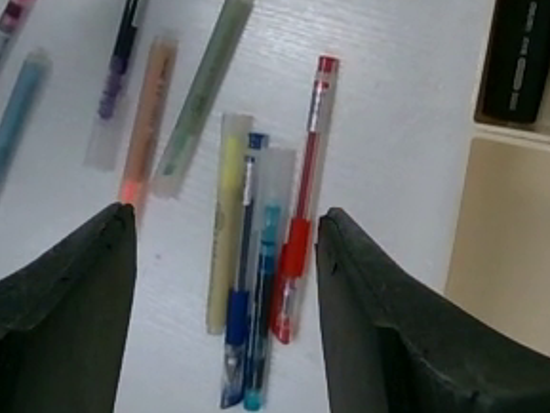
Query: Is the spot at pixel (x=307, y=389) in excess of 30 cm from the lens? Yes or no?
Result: Yes.
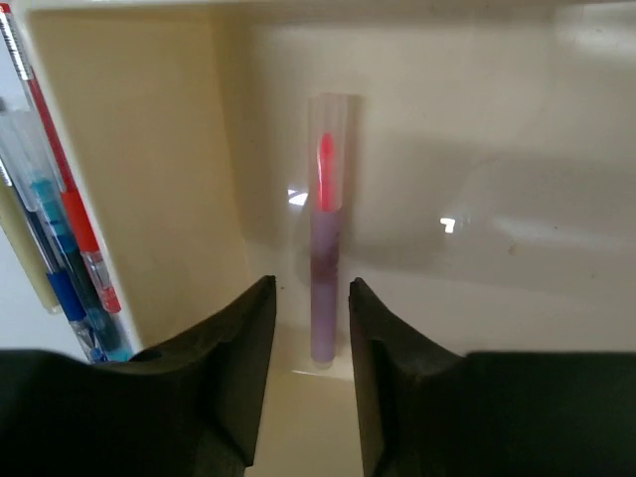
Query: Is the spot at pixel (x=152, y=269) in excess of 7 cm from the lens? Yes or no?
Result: Yes.
